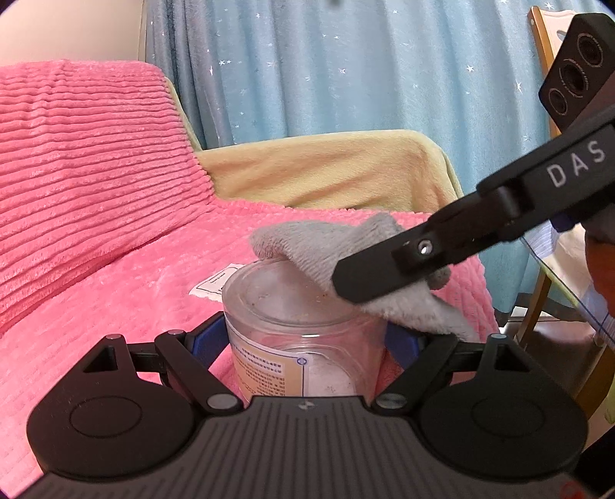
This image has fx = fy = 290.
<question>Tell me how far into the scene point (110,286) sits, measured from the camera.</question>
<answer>31.8cm</answer>
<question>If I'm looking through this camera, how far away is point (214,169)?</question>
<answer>65.9cm</answer>
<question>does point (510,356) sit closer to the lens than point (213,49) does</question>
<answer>yes</answer>
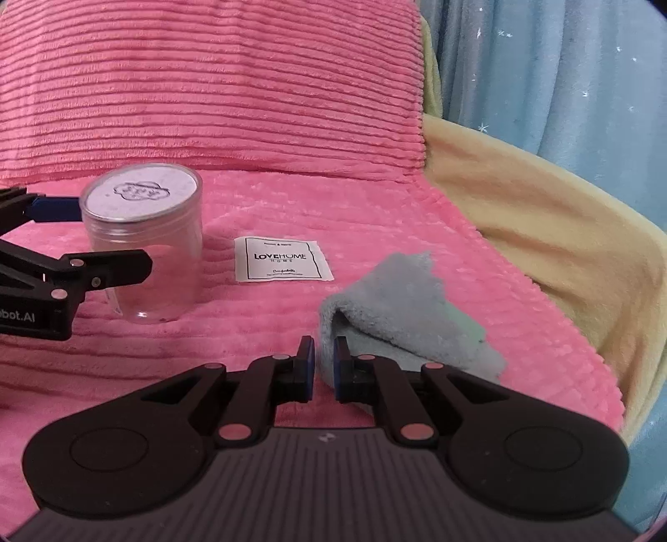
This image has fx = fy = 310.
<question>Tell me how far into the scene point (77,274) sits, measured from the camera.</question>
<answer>11.3cm</answer>
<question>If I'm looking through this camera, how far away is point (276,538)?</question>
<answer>3.2cm</answer>
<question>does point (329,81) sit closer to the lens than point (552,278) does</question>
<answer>no</answer>
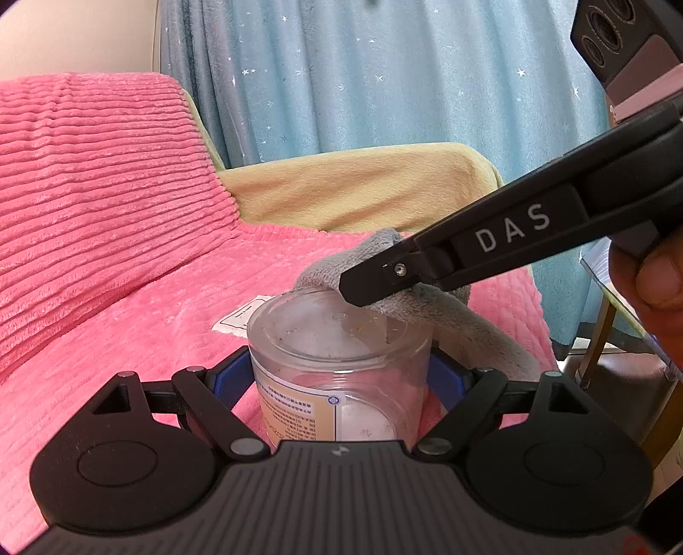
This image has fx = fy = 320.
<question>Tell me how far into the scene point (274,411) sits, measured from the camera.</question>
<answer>11.7cm</answer>
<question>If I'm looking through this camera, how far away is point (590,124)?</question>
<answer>45.9cm</answer>
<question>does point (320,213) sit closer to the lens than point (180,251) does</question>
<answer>no</answer>
